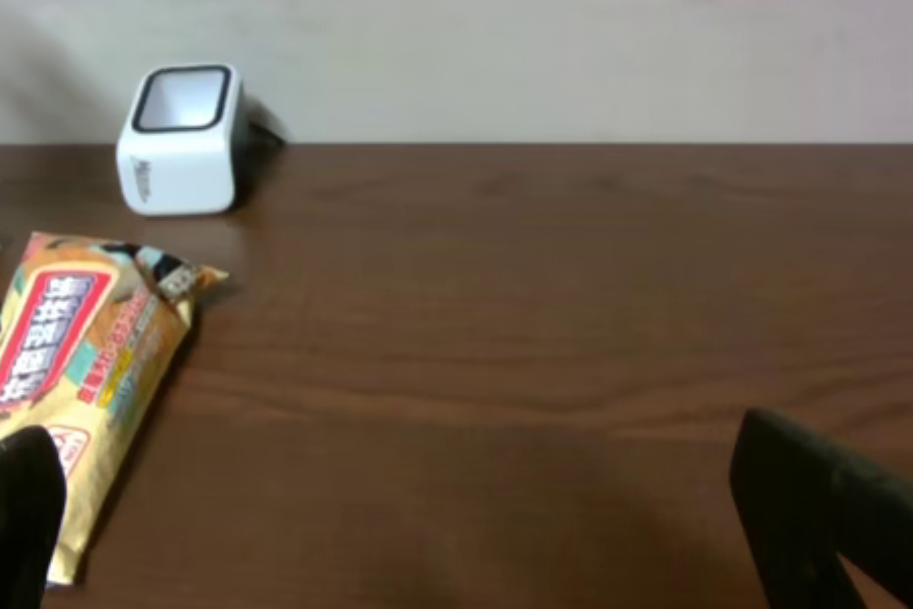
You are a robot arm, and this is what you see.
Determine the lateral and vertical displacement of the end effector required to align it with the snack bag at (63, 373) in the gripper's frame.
Shift 14.9 cm left and 11.0 cm down.
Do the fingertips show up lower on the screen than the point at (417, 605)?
No.
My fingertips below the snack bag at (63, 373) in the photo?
Yes.
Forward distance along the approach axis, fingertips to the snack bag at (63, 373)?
About 17.7 cm.
